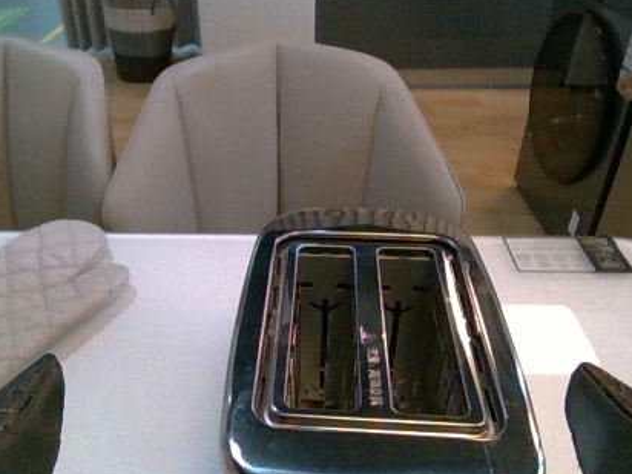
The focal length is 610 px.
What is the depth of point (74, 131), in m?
0.913
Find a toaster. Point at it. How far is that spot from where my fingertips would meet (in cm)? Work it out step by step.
Where the fingertips would meet: pixel (312, 380), depth ~ 10.0 cm
Toaster: pixel (384, 467), depth ~ 26.8 cm
Forward = object depth - fingertip depth = 26.8 - 10.0 = 16.8 cm
Right of the fingertips ~ 4.5 cm
Down from the fingertips ~ 7.6 cm
Total distance = sqrt(forward**2 + right**2 + down**2) = sqrt(16.8**2 + 4.5**2 + 7.6**2) = 19.0 cm
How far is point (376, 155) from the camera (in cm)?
90.0
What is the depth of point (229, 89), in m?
0.891
